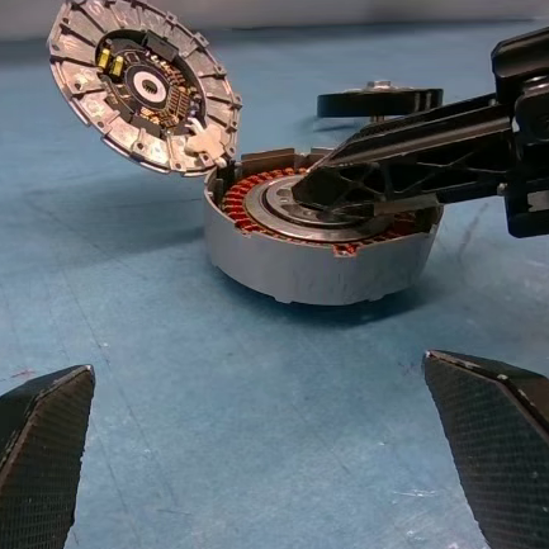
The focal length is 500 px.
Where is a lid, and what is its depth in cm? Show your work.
Location: (140, 76)
Edges: (57, 20), (234, 147)
Size in pixels = sqrt((234 - 57)**2 + (147 - 20)**2) = 218 px
Physical size ~ 8.8 cm
Distance from the camera = focal length * physical size / size in pixels = 500 * 8.8 / 218 = 20.2 cm
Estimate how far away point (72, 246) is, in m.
0.225
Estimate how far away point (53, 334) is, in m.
0.180
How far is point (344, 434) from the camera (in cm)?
15.2
